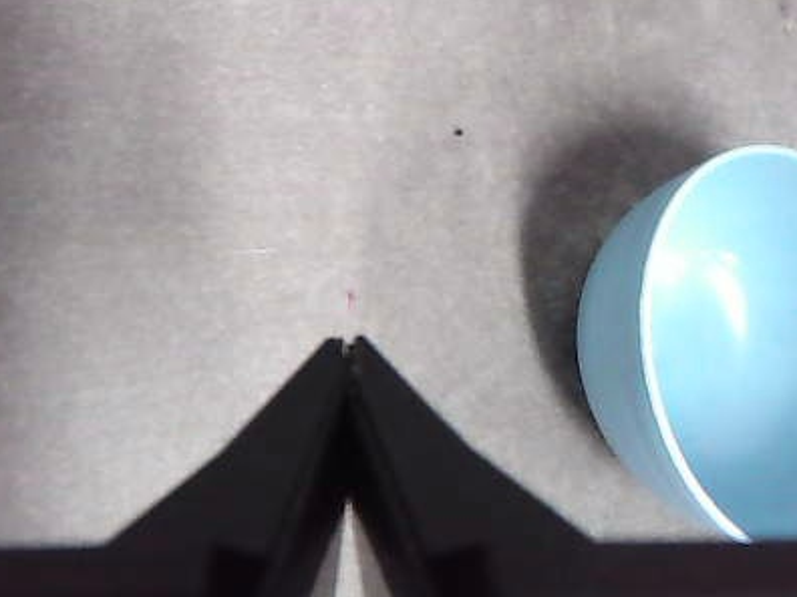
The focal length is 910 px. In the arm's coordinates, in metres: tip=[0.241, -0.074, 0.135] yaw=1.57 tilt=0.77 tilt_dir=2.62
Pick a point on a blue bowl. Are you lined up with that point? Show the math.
Blue bowl: pixel (753, 340)
Going straight down, the gripper lands at: (137, 428)
Error right in the image ≈ 0.213 m
Error up in the image ≈ 0.031 m
Image right, in the arm's axes = (cos(yaw), sin(yaw)) = (cos(1.57), sin(1.57)) = (0.001, 1.000)
Image up, in the arm's axes = (-sin(yaw), cos(yaw)) = (-1.000, 0.001)
Move = error right · image right + error up · image up = 0.213 · (0.001, 1.000) + 0.031 · (-1.000, 0.001) = (-0.031, 0.213) m
Target = tip + move = (0.241, -0.074) + (-0.031, 0.213) = (0.210, 0.139) m
Length of the move = √((-0.031)² + 0.213²) = 0.215 m
Lined up (within 0.02 m)? 0.215 ≥ 0.02, so no
